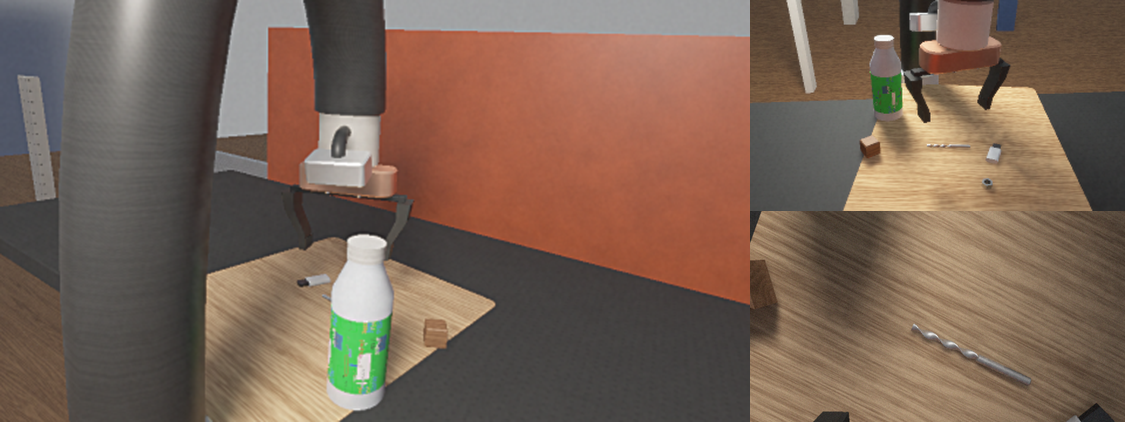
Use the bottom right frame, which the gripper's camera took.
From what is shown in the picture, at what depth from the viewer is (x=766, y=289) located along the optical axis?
6.42 inches

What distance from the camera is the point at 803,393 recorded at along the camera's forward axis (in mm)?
181

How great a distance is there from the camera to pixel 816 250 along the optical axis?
0.164 metres

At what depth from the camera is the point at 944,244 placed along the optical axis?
6.27 inches

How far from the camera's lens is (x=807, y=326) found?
173 millimetres

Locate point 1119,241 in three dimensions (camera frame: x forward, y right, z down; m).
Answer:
(0.153, 0.084, -0.034)

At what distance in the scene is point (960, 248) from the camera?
0.159 meters

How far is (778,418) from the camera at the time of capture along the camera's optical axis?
185mm

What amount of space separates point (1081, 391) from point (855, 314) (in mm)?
121

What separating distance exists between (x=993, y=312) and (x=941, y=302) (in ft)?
0.086

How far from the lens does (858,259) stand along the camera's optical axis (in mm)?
164

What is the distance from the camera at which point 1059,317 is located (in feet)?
0.532

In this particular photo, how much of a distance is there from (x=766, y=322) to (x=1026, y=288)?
5.26 inches

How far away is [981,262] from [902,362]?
6.4 centimetres

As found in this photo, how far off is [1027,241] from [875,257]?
7.3 cm

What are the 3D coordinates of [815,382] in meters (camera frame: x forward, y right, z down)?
(0.179, -0.065, 0.035)

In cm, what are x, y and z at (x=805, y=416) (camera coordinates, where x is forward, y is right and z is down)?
(18.4, -7.3, 5.5)
